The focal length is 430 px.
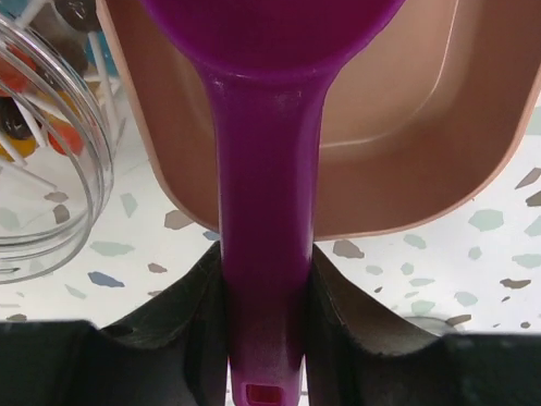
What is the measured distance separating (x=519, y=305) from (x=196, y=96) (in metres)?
0.242

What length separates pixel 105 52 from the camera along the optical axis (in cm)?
12.4

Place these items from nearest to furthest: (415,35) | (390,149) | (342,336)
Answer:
1. (342,336)
2. (415,35)
3. (390,149)

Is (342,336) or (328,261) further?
(328,261)

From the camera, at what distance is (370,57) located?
0.458 ft

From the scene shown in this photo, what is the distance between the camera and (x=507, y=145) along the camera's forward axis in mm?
123

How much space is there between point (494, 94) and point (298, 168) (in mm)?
73

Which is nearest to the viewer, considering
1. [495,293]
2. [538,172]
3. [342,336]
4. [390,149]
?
[342,336]

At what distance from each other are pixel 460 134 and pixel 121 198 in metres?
0.136

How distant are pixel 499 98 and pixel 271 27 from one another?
0.083m

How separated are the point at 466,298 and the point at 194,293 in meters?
0.217

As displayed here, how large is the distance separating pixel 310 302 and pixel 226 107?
0.174ft

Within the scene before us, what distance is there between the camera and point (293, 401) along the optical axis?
0.413ft

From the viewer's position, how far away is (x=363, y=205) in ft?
0.494

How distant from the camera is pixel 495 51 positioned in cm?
12.4

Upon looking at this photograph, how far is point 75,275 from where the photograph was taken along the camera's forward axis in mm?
223

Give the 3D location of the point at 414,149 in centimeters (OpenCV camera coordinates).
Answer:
(5.2, -1.9, 15.6)

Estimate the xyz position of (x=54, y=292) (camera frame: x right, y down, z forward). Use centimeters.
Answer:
(-11.7, 4.9, 23.2)

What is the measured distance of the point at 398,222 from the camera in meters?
0.143

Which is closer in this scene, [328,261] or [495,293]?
[328,261]

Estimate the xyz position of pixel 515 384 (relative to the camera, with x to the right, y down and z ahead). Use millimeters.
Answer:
(18, 13, 31)

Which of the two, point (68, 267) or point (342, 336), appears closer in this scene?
point (342, 336)

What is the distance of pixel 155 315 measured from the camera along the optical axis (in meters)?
0.084
